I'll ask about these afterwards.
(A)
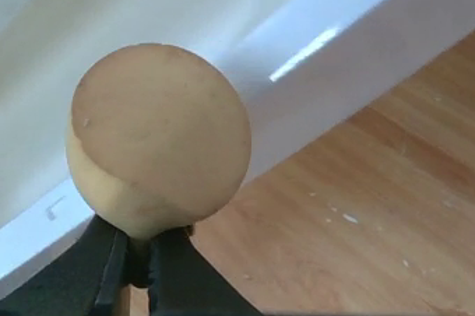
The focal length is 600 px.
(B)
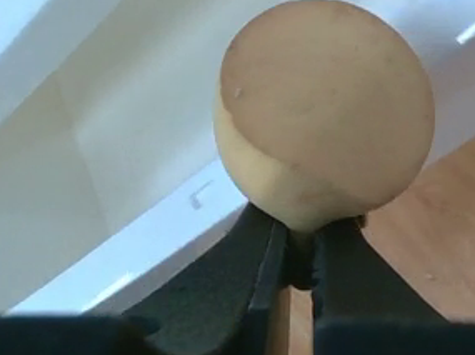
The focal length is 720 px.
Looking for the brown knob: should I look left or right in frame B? right
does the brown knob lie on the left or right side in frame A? left
